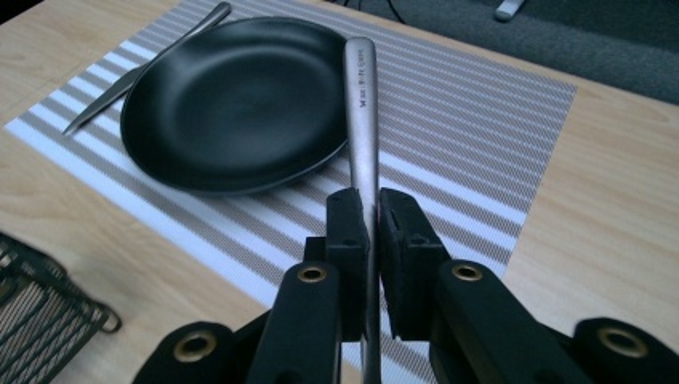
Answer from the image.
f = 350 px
Q1. please estimate depth for the striped placemat at (481,120)
(in cm) Tell me briefly. Not visible? Then just say NOT_FOUND.
A1. 29.8 cm from the camera.

Q2. How far are the point at (519,133) and the black plate at (231,104) from each other in cm? Tell me briefly. Not visible? Then just say NOT_FOUND.
A2. 25.2 cm

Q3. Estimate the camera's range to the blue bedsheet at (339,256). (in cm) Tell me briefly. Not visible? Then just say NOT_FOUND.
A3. NOT_FOUND

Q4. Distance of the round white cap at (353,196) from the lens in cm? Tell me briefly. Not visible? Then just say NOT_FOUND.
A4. NOT_FOUND

Q5. Work out how far the point at (606,197) is from the point at (490,66). (in cm) Tell me briefly.
A5. Just about 15.7 cm.

